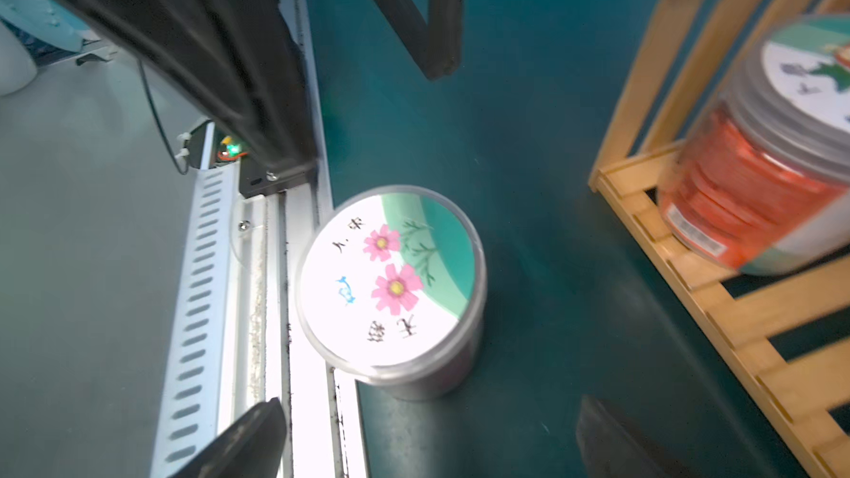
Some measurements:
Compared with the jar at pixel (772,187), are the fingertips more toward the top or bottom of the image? bottom
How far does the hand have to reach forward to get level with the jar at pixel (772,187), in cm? approximately 7.3 cm
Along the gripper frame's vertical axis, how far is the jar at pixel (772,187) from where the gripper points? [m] up by 0.044 m
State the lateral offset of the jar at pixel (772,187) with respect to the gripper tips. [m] right by 0.149 m
